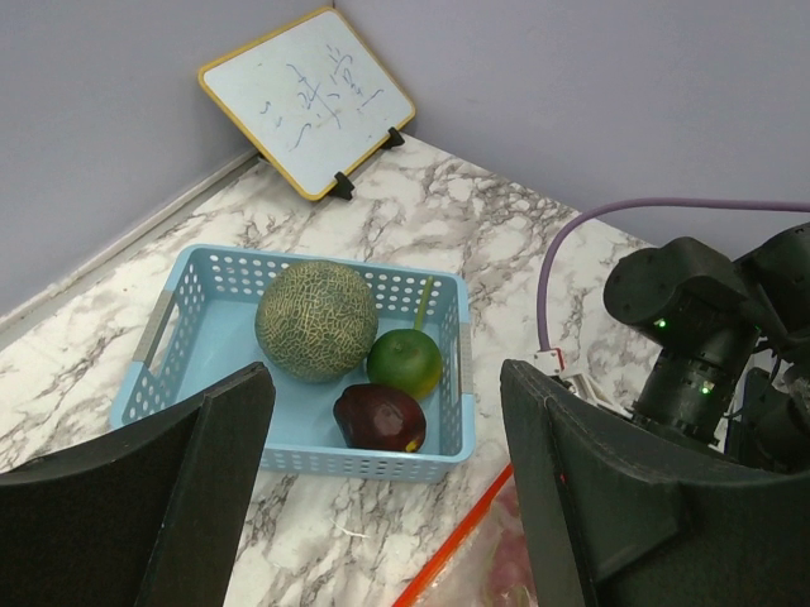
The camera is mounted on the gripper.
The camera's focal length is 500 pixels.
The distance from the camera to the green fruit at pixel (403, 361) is 49cm.
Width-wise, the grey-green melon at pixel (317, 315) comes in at 11cm.
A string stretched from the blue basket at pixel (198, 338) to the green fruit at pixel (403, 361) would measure 23cm.
